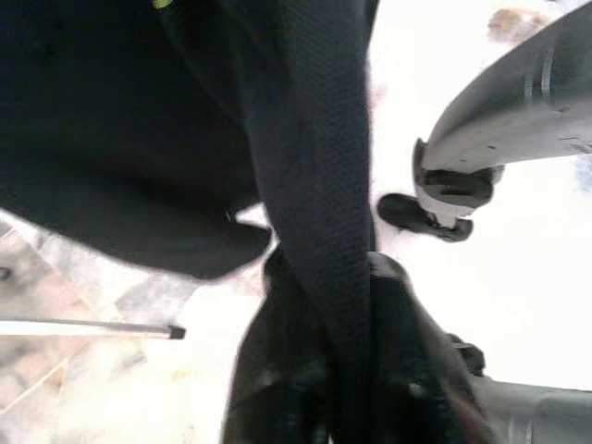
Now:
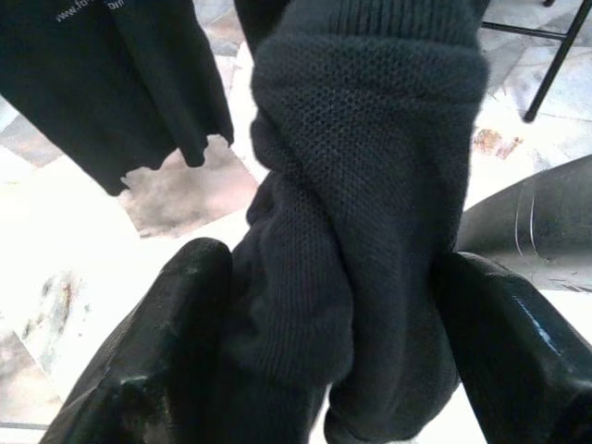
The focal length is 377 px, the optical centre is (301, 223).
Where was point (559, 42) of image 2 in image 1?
out of view
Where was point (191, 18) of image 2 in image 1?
out of view
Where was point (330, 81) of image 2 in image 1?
out of view
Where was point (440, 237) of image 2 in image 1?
on the gripper
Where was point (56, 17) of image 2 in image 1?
out of view
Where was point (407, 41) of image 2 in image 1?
out of view
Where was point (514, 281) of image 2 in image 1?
on the gripper
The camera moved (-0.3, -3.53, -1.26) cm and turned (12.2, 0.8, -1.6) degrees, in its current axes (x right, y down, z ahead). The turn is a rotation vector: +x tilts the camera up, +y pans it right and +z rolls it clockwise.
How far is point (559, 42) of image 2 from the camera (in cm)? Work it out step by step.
Match in image 1: out of view, so can't triangulate
Estimated depth ~ 116.6 cm
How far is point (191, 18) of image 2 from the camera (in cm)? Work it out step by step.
Match in image 1: out of view, so can't triangulate
Estimated depth ~ 58.3 cm
